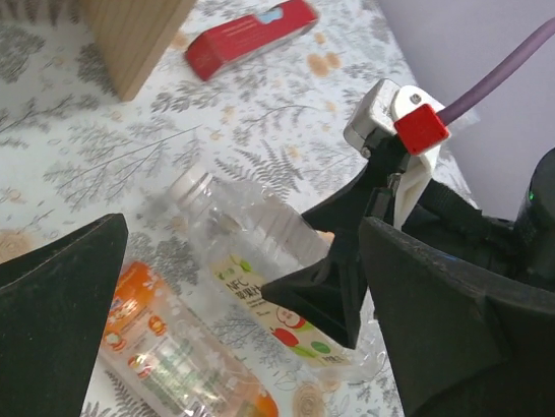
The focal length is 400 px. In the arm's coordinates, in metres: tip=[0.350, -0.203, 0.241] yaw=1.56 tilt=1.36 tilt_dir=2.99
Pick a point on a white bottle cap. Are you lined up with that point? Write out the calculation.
White bottle cap: at (193, 182)
Where the gripper would land if lowered straight down: (93, 297)
Error right in the image ≈ 0.066 m
Error up in the image ≈ 0.105 m
Image right, in the arm's axes = (cos(yaw), sin(yaw)) = (cos(1.56), sin(1.56)) = (0.011, 1.000)
Image up, in the arm's axes = (-sin(yaw), cos(yaw)) = (-1.000, 0.011)
Move = error right × image right + error up × image up = 0.066 × (0.011, 1.000) + 0.105 × (-1.000, 0.011) = (-0.104, 0.067) m
New position = tip + move = (0.350, -0.203) + (-0.104, 0.067) = (0.246, -0.136) m
Length of the move = √((-0.104)² + 0.067²) = 0.124 m
Lined up (within 0.02 m)? 0.124 ≥ 0.02, so no
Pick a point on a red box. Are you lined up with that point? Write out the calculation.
Red box: at (220, 48)
Where the gripper would land if lowered straight down: (93, 297)
Error right in the image ≈ 0.076 m
Error up in the image ≈ 0.255 m
Image right, in the arm's axes = (cos(yaw), sin(yaw)) = (cos(1.56), sin(1.56)) = (0.011, 1.000)
Image up, in the arm's axes = (-sin(yaw), cos(yaw)) = (-1.000, 0.011)
Move = error right × image right + error up × image up = 0.076 × (0.011, 1.000) + 0.255 × (-1.000, 0.011) = (-0.254, 0.079) m
New position = tip + move = (0.350, -0.203) + (-0.254, 0.079) = (0.096, -0.124) m
Length of the move = √((-0.254)² + 0.079²) = 0.266 m
Lined up (within 0.02 m)? 0.266 ≥ 0.02, so no
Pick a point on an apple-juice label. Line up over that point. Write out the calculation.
Apple-juice label: at (306, 341)
Where the gripper would land if lowered straight down: (93, 297)
Error right in the image ≈ 0.159 m
Error up in the image ≈ -0.030 m
Image right, in the arm's axes = (cos(yaw), sin(yaw)) = (cos(1.56), sin(1.56)) = (0.011, 1.000)
Image up, in the arm's axes = (-sin(yaw), cos(yaw)) = (-1.000, 0.011)
Move = error right × image right + error up × image up = 0.159 × (0.011, 1.000) + (-0.030) × (-1.000, 0.011) = (0.032, 0.159) m
New position = tip + move = (0.350, -0.203) + (0.032, 0.159) = (0.382, -0.044) m
Length of the move = √(0.032² + 0.159²) = 0.162 m
Lined up to begin with (within 0.02 m)? 0.162 ≥ 0.02, so no
